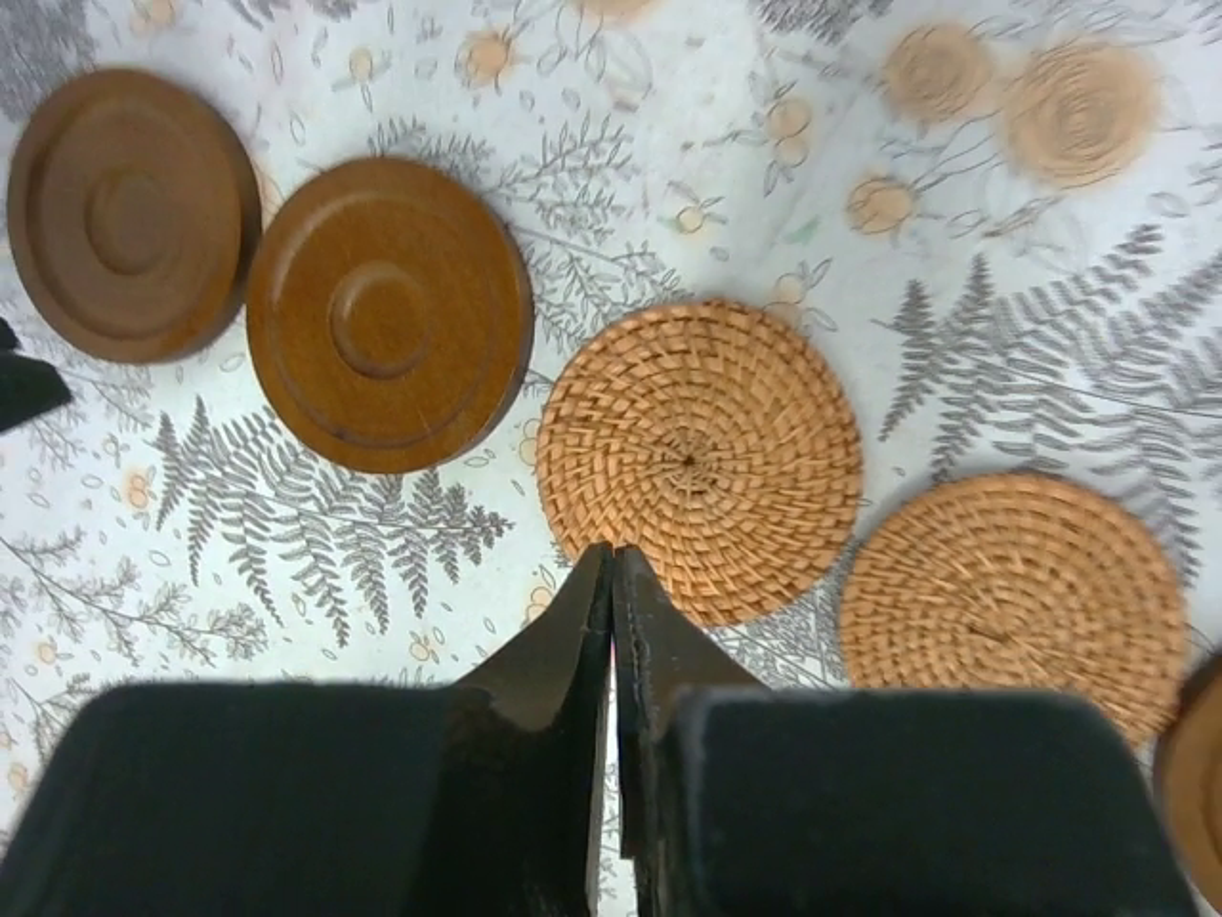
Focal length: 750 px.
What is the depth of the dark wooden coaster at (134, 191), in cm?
27.3
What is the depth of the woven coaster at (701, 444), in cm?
24.2
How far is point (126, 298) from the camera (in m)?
0.28
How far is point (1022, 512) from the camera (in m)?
0.22
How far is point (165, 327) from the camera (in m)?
0.28
